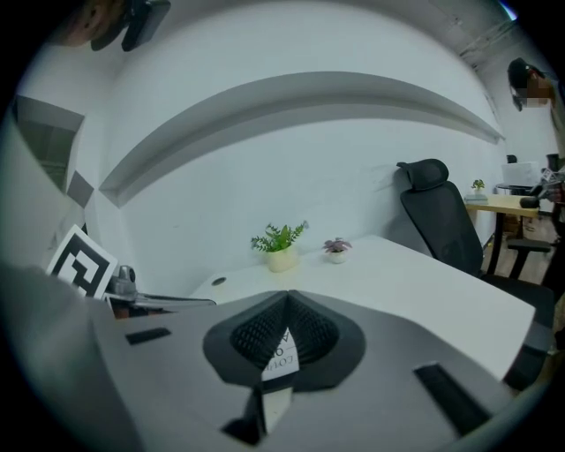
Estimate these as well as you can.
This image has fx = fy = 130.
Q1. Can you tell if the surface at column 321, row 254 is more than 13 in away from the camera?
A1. Yes.

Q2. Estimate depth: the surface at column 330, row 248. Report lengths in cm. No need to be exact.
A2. Around 41 cm.

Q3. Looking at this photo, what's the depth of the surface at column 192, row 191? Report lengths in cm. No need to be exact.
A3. Around 56 cm.

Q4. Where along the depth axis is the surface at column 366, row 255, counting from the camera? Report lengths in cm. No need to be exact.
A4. Around 41 cm.

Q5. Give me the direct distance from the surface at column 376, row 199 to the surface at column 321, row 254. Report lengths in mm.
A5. Around 379 mm.

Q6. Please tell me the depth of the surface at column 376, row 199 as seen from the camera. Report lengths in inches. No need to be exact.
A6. Around 22 in.

